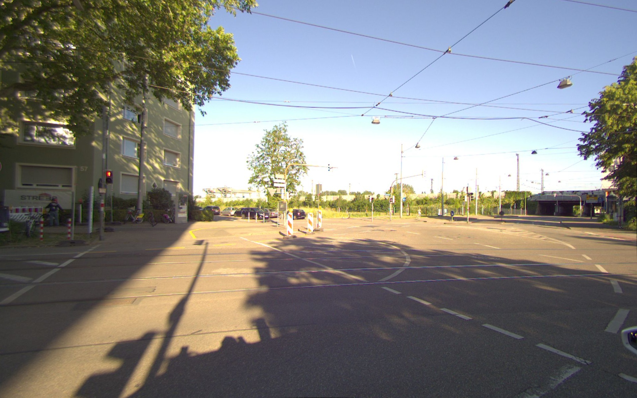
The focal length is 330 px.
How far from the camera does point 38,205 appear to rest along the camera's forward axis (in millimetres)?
19173

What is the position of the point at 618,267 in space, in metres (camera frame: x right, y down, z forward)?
(7.82, 1.66, 8.58)

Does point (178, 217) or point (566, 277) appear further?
point (178, 217)

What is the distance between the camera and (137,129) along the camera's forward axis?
28.3 m

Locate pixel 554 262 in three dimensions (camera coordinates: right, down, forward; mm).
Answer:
(6615, 1654, 9230)

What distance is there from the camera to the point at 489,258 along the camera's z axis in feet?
31.5

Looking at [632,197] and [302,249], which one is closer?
[302,249]

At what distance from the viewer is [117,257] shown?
8985 millimetres

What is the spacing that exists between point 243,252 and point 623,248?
1447 cm

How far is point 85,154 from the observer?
23381 mm

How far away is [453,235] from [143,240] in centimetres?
1441

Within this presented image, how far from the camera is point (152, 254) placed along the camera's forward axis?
9.57m

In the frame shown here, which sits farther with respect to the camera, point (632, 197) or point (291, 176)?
point (291, 176)

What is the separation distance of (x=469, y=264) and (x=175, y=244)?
998 centimetres

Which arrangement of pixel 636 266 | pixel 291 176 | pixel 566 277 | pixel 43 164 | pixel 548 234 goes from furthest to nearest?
pixel 291 176, pixel 43 164, pixel 548 234, pixel 636 266, pixel 566 277

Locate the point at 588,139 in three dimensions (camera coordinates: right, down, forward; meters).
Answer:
(27.57, -6.14, 33.73)

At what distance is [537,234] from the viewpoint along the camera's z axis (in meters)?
17.7

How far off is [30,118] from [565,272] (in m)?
29.9

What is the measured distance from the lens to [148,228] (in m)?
18.3

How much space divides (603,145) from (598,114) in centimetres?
323

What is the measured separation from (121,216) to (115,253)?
14.3 meters

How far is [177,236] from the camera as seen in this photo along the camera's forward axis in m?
15.4

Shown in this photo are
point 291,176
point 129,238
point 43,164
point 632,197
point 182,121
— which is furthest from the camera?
point 291,176
